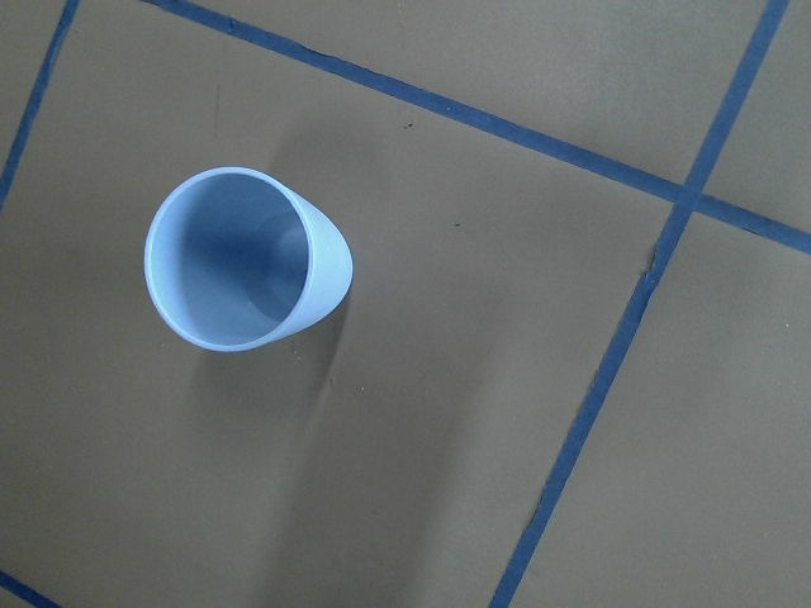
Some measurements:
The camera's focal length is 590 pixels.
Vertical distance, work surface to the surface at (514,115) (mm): 0
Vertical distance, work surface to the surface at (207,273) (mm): 57
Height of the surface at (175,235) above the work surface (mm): 87
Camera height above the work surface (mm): 336
